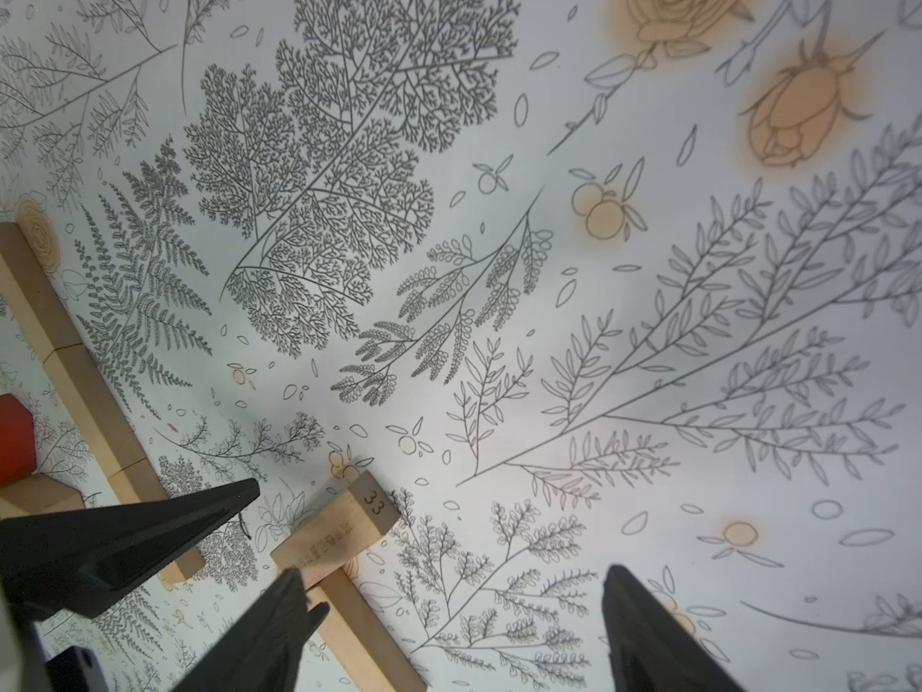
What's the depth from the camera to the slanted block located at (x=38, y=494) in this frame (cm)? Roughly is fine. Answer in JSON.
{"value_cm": 31}
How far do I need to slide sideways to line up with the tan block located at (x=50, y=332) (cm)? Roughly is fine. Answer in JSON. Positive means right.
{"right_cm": -24}
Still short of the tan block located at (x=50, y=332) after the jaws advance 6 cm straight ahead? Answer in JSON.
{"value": true}
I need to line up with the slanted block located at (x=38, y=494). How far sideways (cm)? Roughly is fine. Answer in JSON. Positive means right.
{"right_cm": -32}
